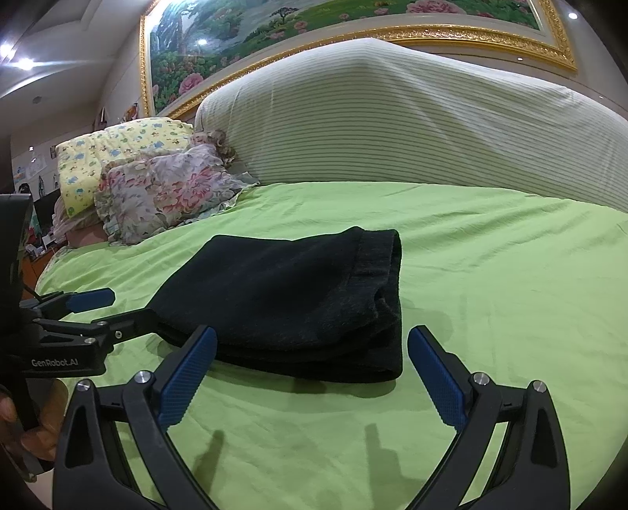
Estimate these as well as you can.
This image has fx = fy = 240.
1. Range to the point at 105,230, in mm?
505 millimeters
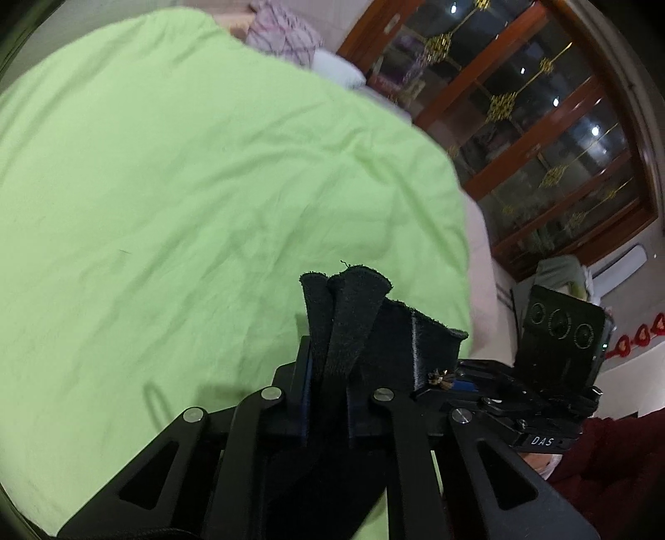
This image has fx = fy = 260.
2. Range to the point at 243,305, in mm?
179 millimeters
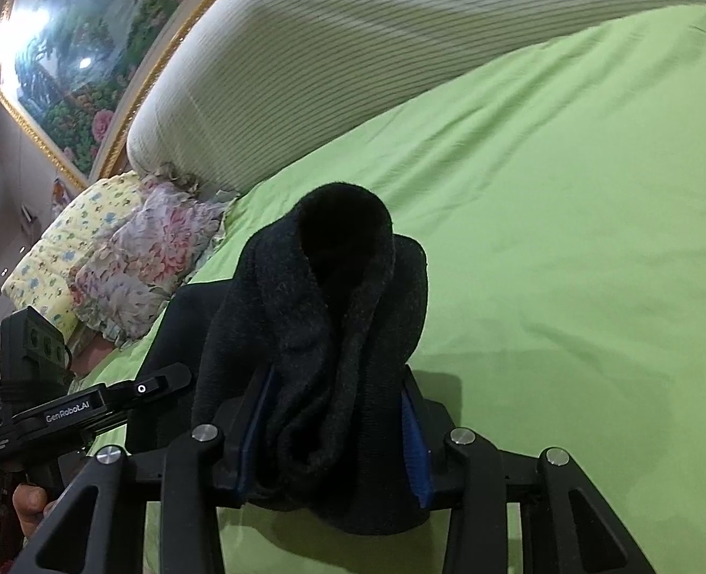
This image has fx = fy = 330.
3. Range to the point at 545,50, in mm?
326 millimeters
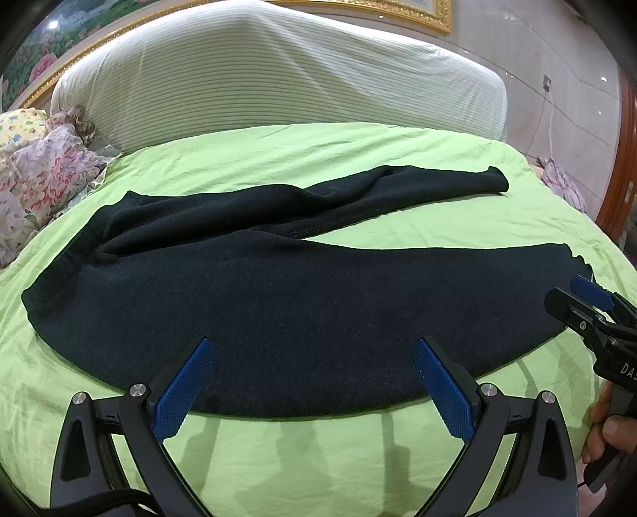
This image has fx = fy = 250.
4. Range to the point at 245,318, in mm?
180 millimeters
